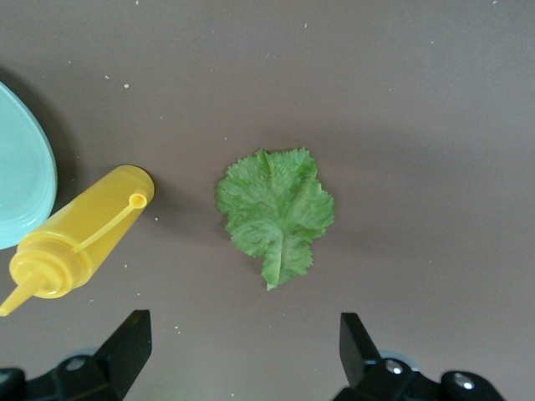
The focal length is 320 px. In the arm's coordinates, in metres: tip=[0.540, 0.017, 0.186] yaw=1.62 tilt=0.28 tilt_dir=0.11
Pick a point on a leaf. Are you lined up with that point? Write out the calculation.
Leaf: pixel (277, 208)
Going straight down, the gripper lands at: (253, 191)
Offset right in the picture ≈ 0.024 m
Offset up in the picture ≈ -0.017 m
Picture right, in the arm's axes = (cos(yaw), sin(yaw)) = (cos(1.62), sin(1.62)) = (-0.049, 0.999)
Picture up, in the arm's axes = (-sin(yaw), cos(yaw)) = (-0.999, -0.049)
Move = offset right · picture right + offset up · picture up = 0.024 · (-0.049, 0.999) + (-0.017) · (-0.999, -0.049) = (0.016, 0.025) m
Goal = tip + move = (0.540, 0.017) + (0.016, 0.025) = (0.556, 0.042) m
Length of the move = √(0.016² + 0.025²) = 0.030 m
Lined up (within 0.02 m)? 0.030 ≥ 0.02, so no
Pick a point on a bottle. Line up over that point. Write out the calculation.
Bottle: pixel (58, 256)
Going straight down, the gripper lands at: (253, 191)
Offset right in the picture ≈ -0.112 m
Offset up in the picture ≈ 0.017 m (measured in the arm's xy plane; from this camera angle, the point appears below the landing spot)
Picture right, in the arm's axes = (cos(yaw), sin(yaw)) = (cos(1.62), sin(1.62)) = (-0.049, 0.999)
Picture up, in the arm's axes = (-sin(yaw), cos(yaw)) = (-0.999, -0.049)
Move = offset right · picture right + offset up · picture up = -0.112 · (-0.049, 0.999) + 0.017 · (-0.999, -0.049) = (-0.011, -0.113) m
Goal = tip + move = (0.540, 0.017) + (-0.011, -0.113) = (0.529, -0.096) m
Length of the move = √((-0.011)² + (-0.113)²) = 0.114 m
Lined up before the move (within 0.02 m)? 0.114 ≥ 0.02, so no
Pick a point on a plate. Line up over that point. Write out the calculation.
Plate: pixel (28, 177)
Going straight down, the gripper lands at: (253, 191)
Offset right in the picture ≈ -0.224 m
Offset up in the picture ≈ 0.020 m
Picture right, in the arm's axes = (cos(yaw), sin(yaw)) = (cos(1.62), sin(1.62)) = (-0.049, 0.999)
Picture up, in the arm's axes = (-sin(yaw), cos(yaw)) = (-0.999, -0.049)
Move = offset right · picture right + offset up · picture up = -0.224 · (-0.049, 0.999) + 0.020 · (-0.999, -0.049) = (-0.009, -0.225) m
Goal = tip + move = (0.540, 0.017) + (-0.009, -0.225) = (0.531, -0.208) m
Length of the move = √((-0.009)² + (-0.225)²) = 0.225 m
Lined up before the move (within 0.02 m)? 0.225 ≥ 0.02, so no
